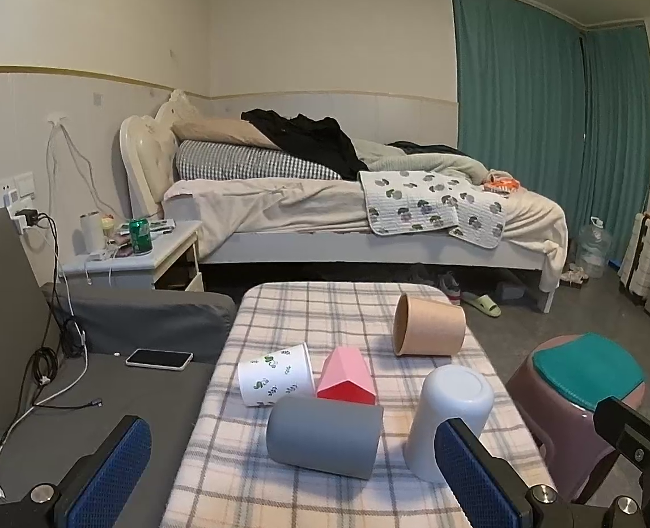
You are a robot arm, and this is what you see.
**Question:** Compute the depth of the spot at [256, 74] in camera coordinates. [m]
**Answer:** 2.56

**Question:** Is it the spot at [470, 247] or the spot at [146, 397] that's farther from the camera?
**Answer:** spot at [470, 247]

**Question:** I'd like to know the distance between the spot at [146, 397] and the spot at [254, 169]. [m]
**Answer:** 1.18

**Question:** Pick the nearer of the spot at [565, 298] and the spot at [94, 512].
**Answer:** spot at [94, 512]

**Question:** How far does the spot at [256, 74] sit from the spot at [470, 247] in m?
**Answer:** 2.19

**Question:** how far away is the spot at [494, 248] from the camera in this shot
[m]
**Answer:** 1.49

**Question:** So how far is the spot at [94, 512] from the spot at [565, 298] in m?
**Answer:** 2.42

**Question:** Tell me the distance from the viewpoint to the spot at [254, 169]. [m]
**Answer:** 1.56

